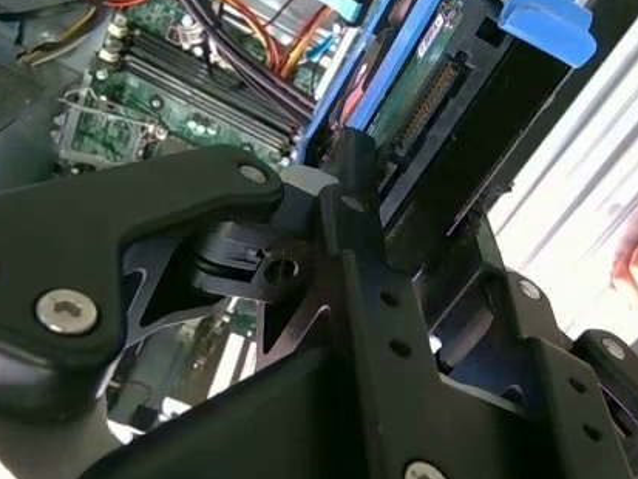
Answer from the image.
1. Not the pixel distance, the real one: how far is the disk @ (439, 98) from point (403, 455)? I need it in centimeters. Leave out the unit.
8.8
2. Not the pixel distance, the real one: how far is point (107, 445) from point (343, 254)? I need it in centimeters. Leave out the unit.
4.4
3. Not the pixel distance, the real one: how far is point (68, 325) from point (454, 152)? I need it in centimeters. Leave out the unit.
9.2
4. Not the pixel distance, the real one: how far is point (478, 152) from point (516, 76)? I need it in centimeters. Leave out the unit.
1.8
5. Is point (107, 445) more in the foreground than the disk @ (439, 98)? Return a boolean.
true
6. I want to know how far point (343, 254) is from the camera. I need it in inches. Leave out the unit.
3.8
